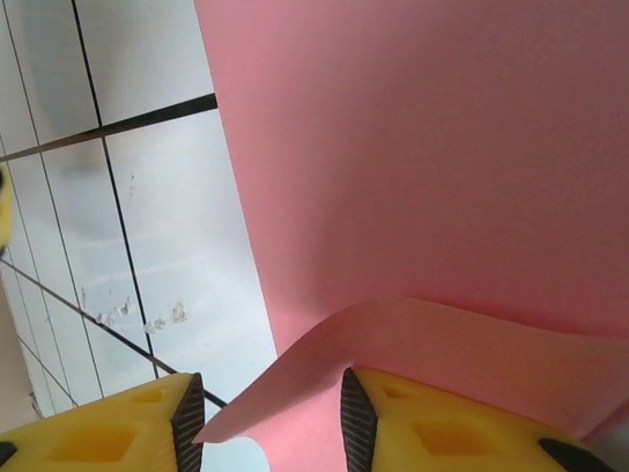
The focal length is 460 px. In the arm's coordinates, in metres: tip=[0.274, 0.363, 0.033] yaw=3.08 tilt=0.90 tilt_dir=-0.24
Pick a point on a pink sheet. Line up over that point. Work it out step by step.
Pink sheet: at (427, 104)
Where the gripper would land: (320, 368)
Offset right in the picture ≈ 0.018 m
Offset up in the picture ≈ 0.056 m
Picture right, in the arm's axes = (cos(yaw), sin(yaw)) = (cos(3.08), sin(3.08)) = (-0.998, 0.062)
Picture up, in the arm's axes = (-sin(yaw), cos(yaw)) = (-0.062, -0.998)
Move = offset right * picture right + offset up * picture up = 0.018 * (-0.998, 0.062) + 0.056 * (-0.062, -0.998) = (-0.021, -0.055) m
New position = tip + move = (0.274, 0.363) + (-0.021, -0.055) = (0.253, 0.308) m
Distance to move = sqrt((-0.021)^2 + (-0.055)^2) = 0.059 m
Lined up before moving (within 0.02 m)? 0.059 >= 0.02, so no
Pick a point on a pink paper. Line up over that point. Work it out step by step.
Pink paper: at (503, 364)
Where the gripper would land: (320, 368)
Offset right in the picture ≈ 0.036 m
Offset up in the picture ≈ 0.018 m
Picture right, in the arm's axes = (cos(yaw), sin(yaw)) = (cos(3.08), sin(3.08)) = (-0.998, 0.062)
Picture up, in the arm's axes = (-sin(yaw), cos(yaw)) = (-0.062, -0.998)
Move = offset right * picture right + offset up * picture up = 0.036 * (-0.998, 0.062) + 0.018 * (-0.062, -0.998) = (-0.037, -0.016) m
New position = tip + move = (0.274, 0.363) + (-0.037, -0.016) = (0.237, 0.347) m
Distance to move = sqrt((-0.037)^2 + (-0.016)^2) = 0.040 m
Lined up before moving (within 0.02 m)? 0.040 >= 0.02, so no
